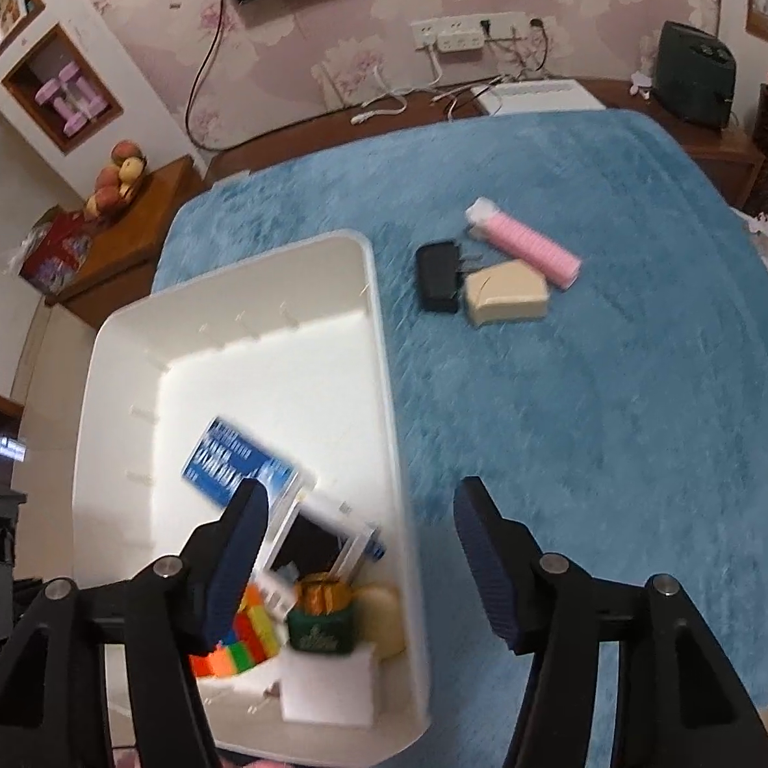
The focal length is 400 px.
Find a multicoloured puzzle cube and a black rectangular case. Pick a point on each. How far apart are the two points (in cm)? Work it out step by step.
Multicoloured puzzle cube: at (239, 638), depth ≈ 19.1 cm
Black rectangular case: at (437, 277), depth ≈ 29.6 cm
Offset across the image ≈ 26.3 cm
Depth offset = 29.6 − 19.1 = 10.5 cm
Straight-line distance = √(offset across the image² + depth offset²) = √(26.3² + 10.5²) = 28.3 cm
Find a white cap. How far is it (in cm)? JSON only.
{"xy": [482, 212], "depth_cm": 30.5}
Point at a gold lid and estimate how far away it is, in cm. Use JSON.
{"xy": [323, 592], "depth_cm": 20.0}
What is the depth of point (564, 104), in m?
0.749
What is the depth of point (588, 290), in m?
0.282
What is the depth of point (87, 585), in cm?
21.8
